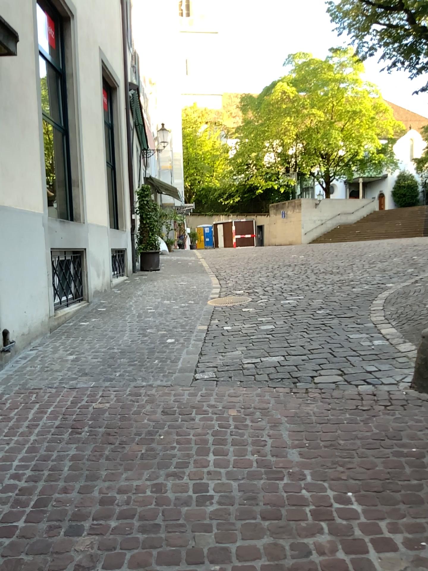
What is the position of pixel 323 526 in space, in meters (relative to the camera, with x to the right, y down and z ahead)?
(0.47, 1.06, 2.04)

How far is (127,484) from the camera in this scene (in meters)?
2.42

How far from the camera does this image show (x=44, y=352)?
464cm

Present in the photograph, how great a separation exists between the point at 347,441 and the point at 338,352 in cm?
174

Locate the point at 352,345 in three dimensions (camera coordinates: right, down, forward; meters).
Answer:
(1.34, 0.64, 4.56)

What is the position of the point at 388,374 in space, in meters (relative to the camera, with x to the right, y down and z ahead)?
(1.46, 0.80, 3.94)

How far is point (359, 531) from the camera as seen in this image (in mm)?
2000

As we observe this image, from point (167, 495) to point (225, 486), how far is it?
0.95 ft

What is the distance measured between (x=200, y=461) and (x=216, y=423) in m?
0.49

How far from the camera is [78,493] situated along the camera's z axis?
7.75 feet

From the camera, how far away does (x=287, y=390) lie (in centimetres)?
363

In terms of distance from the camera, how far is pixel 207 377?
4055mm

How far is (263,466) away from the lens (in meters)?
2.53

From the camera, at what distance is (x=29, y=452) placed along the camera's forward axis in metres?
2.79

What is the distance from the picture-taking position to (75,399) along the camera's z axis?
3561mm

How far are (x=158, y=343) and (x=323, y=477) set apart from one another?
9.12ft

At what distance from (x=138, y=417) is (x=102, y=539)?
4.02ft
